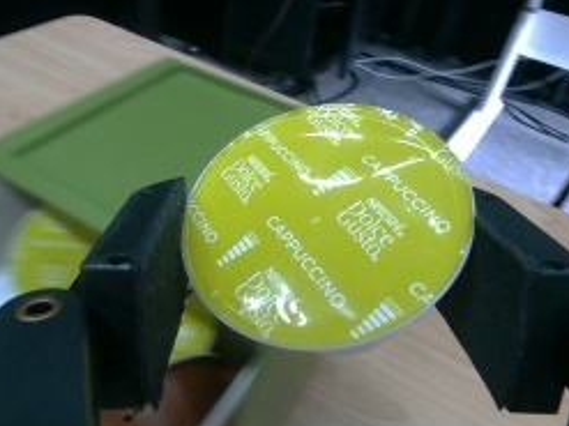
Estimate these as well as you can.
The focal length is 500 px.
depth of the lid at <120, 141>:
209 mm
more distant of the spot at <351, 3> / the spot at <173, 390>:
the spot at <351, 3>
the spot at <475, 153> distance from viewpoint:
1568 mm
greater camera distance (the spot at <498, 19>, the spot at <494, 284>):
the spot at <498, 19>
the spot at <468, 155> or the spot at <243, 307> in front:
the spot at <243, 307>
